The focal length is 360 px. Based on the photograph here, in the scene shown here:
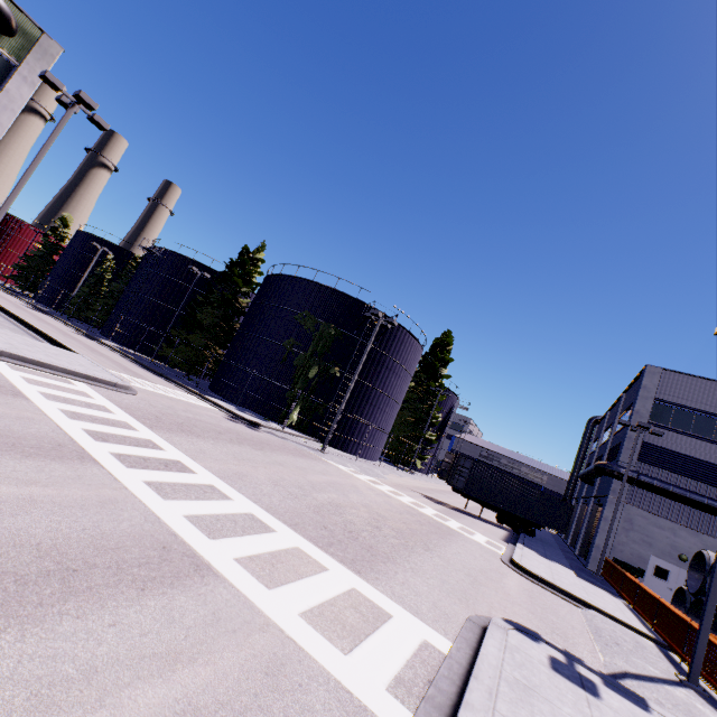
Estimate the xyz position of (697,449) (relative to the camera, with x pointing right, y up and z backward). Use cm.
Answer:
(2254, -607, -2384)

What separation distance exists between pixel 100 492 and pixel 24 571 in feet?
7.95

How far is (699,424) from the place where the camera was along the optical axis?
24.3 m

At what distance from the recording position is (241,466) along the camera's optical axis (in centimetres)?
1148

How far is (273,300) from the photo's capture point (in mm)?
32031

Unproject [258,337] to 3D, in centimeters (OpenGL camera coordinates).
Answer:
(-872, 180, -3119)

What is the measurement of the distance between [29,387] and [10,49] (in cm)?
2142

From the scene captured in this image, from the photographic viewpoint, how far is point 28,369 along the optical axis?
11844 millimetres

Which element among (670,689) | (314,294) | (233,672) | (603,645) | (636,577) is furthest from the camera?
(314,294)

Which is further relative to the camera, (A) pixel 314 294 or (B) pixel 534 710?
(A) pixel 314 294

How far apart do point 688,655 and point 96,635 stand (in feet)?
50.5

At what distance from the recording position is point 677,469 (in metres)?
23.9

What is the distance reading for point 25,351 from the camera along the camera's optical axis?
1303 centimetres

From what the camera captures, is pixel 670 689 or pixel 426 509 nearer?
pixel 670 689

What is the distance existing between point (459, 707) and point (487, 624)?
3.92 metres

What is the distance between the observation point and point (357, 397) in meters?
30.5

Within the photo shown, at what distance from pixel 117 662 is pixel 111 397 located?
12.2 meters

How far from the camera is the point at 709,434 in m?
24.0

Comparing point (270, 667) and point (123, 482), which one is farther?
point (123, 482)

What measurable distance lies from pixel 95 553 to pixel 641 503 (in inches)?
1204

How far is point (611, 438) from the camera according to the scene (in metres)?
32.4

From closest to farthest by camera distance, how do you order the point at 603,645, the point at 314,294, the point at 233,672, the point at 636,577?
1. the point at 233,672
2. the point at 603,645
3. the point at 636,577
4. the point at 314,294

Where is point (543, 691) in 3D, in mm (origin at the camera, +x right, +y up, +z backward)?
(2725, -4899, -5270)
